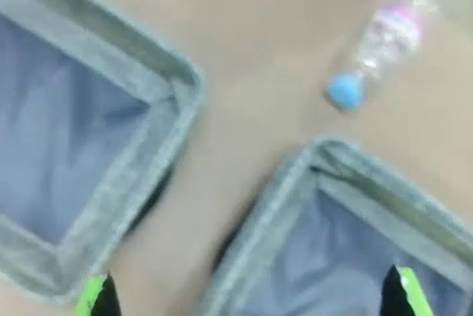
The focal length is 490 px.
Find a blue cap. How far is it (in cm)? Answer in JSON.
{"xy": [346, 91], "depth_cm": 44.3}
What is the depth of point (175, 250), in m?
0.425
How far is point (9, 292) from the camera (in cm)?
39.3
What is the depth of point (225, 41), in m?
0.468
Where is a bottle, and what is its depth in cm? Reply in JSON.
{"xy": [392, 36], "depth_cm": 45.1}
